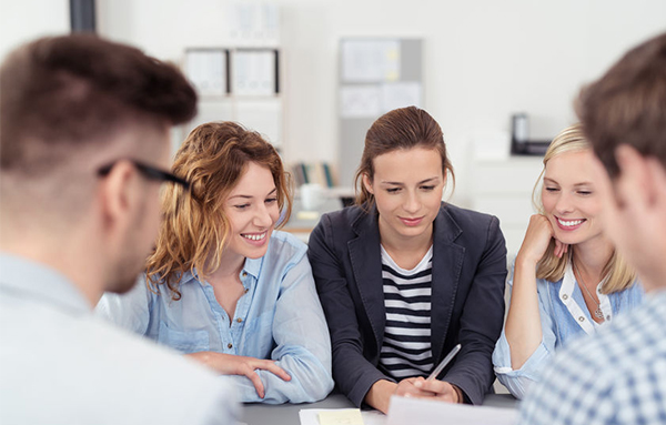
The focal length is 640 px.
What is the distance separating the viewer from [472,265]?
1783mm

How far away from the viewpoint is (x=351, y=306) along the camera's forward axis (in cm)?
175

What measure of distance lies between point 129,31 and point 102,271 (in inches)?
202

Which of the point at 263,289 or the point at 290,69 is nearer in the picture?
the point at 263,289

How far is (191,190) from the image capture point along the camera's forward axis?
1604 mm

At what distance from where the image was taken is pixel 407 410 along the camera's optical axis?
3.58 feet

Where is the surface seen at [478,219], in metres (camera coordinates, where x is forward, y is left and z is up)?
(1.86, -0.42, -0.02)

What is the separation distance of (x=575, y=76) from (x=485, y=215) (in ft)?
13.7

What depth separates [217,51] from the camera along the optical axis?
514cm

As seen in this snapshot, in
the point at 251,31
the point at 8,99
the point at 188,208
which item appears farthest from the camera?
the point at 251,31

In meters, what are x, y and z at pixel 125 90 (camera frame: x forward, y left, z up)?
(0.76, 0.25, 0.14)

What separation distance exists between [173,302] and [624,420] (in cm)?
122

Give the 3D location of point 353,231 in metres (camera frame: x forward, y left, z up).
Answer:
(1.84, -0.06, -0.05)

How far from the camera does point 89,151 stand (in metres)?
0.74

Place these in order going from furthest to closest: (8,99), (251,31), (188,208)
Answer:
(251,31)
(188,208)
(8,99)

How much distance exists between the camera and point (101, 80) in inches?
29.4

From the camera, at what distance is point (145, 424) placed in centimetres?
67

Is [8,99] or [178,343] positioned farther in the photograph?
[178,343]

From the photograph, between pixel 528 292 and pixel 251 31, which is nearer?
pixel 528 292

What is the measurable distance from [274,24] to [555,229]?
3981 mm

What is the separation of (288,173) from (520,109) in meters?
4.17

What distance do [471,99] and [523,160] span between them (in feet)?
2.68

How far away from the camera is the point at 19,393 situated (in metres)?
0.64
